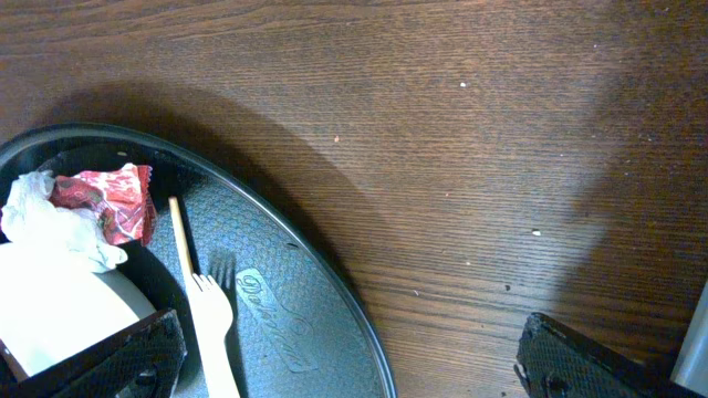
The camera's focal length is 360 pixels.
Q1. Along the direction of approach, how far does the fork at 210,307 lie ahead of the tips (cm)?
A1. 12.5

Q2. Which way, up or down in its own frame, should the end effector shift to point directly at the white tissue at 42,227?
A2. down

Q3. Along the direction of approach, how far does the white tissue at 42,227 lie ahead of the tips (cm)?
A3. 13.6

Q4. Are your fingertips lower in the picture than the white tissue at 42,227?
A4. Yes.

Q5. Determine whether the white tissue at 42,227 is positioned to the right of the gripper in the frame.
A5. No.

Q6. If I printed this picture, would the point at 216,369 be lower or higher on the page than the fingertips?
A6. Lower.

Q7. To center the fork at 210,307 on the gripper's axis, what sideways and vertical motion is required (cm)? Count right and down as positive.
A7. (-10.0, 10.4)

